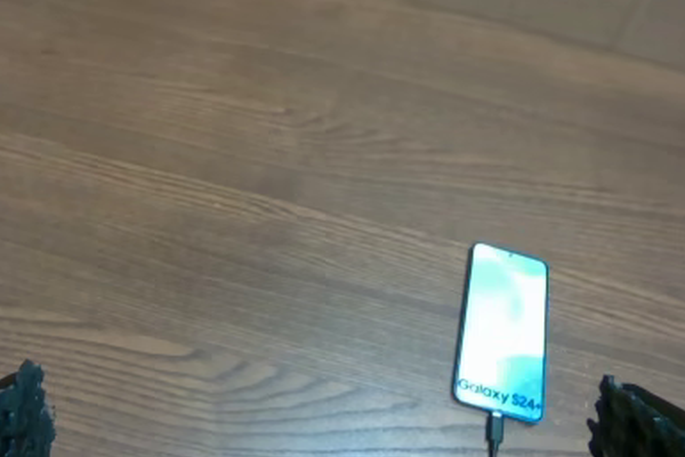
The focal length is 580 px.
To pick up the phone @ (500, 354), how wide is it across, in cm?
7.6 cm
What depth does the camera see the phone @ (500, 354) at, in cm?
49.6 cm
